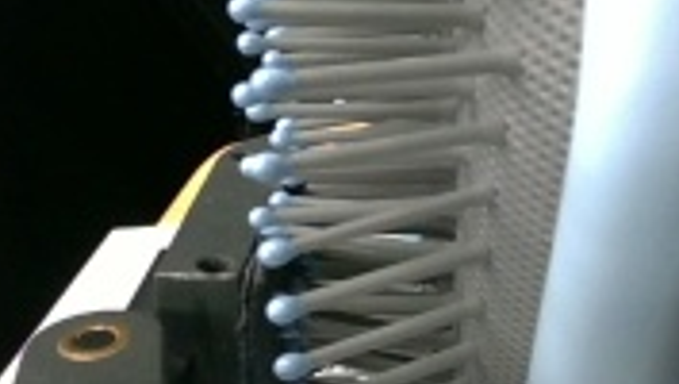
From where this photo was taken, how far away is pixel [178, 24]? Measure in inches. 59.7 in.
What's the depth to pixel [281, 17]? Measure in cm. 8.3 cm.
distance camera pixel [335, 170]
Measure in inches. 3.3 in.
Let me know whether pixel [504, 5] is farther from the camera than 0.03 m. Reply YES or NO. YES.
